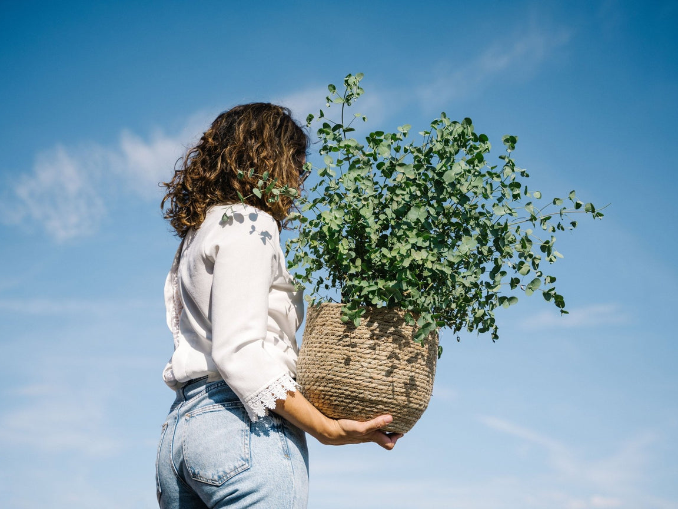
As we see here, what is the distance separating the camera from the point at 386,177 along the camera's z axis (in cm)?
184

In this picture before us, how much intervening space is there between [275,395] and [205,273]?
0.37 meters

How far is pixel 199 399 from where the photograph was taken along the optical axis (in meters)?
1.72

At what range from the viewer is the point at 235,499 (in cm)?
160

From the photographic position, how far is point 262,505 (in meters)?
1.59

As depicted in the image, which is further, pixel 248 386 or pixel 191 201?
pixel 191 201

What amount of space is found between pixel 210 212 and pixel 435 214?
632 mm

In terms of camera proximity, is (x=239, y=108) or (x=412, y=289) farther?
(x=239, y=108)

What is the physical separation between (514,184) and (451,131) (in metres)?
0.23

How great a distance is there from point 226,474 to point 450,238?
849mm

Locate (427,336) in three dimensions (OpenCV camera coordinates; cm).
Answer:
(24, 22, 181)

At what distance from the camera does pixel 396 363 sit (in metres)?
1.76

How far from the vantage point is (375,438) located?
182 cm

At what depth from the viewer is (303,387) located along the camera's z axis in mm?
1796

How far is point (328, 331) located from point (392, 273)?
0.23 m

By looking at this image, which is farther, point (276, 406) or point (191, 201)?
point (191, 201)

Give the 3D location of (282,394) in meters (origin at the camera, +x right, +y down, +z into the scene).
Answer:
(-0.14, 0.34, 1.65)

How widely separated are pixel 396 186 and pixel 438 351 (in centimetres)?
52

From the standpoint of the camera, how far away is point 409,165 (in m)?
1.79

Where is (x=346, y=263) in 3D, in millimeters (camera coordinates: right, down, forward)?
(20, 25, 1807)

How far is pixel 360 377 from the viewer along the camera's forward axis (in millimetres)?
1733
